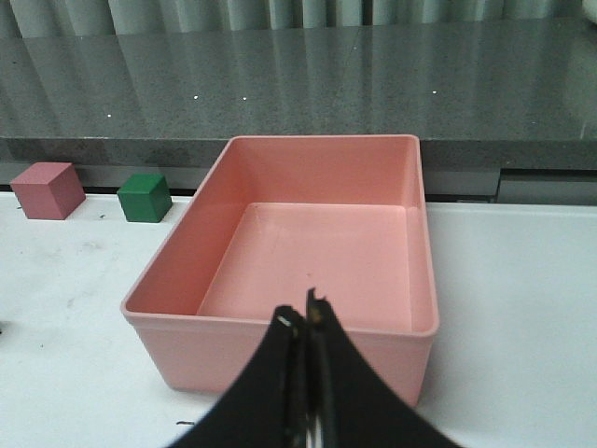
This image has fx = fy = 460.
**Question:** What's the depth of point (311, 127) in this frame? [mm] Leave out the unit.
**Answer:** 633

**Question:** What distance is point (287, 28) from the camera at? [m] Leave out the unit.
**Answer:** 1.163

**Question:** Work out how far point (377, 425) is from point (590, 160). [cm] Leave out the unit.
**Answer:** 59.6

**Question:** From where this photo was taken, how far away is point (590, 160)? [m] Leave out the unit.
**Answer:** 0.549

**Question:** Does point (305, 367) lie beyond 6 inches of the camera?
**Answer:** No.

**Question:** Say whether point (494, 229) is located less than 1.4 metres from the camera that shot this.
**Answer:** Yes.

